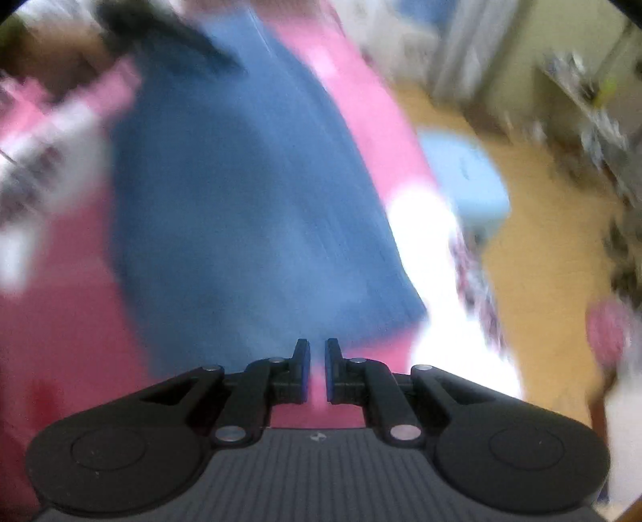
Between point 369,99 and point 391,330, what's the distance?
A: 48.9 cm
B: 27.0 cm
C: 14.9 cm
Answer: B
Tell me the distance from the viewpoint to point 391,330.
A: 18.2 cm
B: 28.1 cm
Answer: A
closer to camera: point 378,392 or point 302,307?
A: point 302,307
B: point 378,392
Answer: B
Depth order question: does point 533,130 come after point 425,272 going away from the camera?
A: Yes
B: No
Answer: A
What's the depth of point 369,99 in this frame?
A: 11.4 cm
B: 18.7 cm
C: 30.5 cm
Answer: C
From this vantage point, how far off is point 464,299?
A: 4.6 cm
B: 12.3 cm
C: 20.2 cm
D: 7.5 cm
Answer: C
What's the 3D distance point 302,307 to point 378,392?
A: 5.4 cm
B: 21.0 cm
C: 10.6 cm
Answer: C
